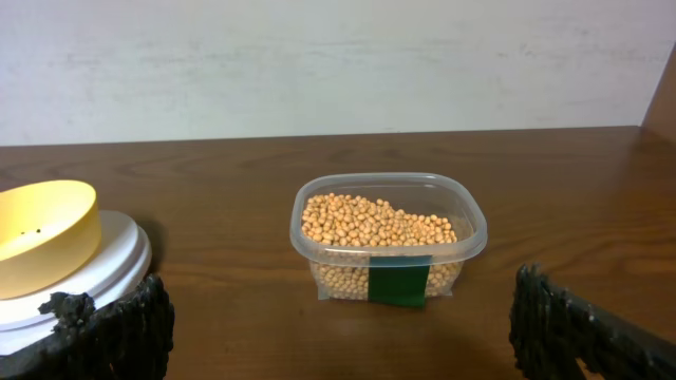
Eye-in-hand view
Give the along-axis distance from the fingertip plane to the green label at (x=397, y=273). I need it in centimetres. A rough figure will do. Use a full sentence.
Along where the gripper points, the separation between its tips and the green label at (x=397, y=273) is 14 cm.

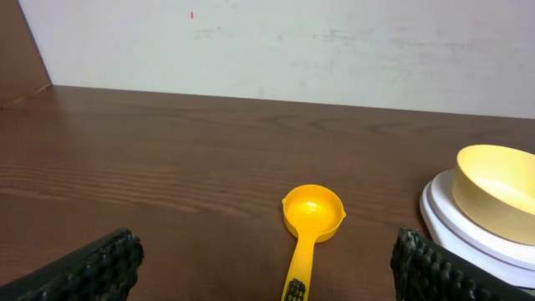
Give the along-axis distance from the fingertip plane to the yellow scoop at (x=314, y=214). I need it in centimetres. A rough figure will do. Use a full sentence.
Along where the gripper points, the separation between its tips and the yellow scoop at (x=314, y=214) is 18 cm.

